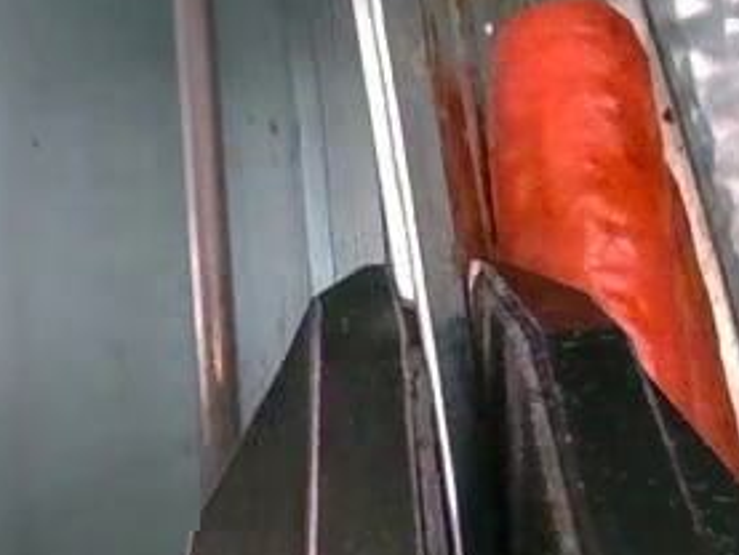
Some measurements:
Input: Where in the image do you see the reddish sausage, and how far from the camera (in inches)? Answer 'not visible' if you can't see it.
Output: (593,209), 4.5 inches
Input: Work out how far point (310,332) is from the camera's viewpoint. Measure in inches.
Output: Maybe 3.2 inches.
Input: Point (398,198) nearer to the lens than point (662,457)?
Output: nope
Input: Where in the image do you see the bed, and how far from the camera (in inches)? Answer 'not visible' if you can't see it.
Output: not visible
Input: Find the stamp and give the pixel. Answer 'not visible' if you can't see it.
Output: not visible
